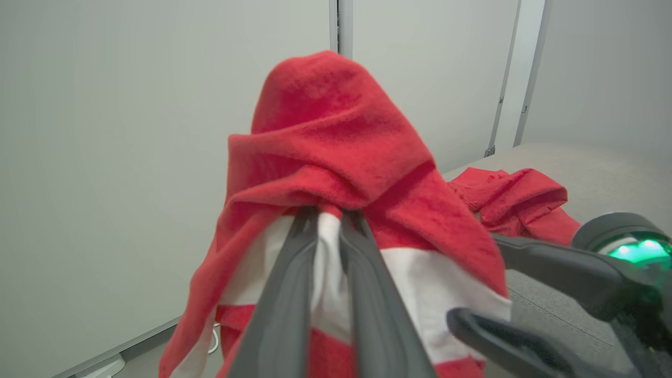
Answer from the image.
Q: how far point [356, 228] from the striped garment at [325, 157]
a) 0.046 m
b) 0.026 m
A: b) 0.026 m
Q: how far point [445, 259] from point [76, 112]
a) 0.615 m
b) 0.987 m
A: a) 0.615 m
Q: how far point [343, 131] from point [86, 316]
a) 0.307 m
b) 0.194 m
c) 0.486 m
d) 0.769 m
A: d) 0.769 m
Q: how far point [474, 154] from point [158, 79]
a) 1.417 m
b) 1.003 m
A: a) 1.417 m
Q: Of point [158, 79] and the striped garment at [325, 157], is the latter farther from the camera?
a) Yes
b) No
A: b) No
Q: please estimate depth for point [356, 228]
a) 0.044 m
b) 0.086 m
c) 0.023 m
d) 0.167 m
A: b) 0.086 m
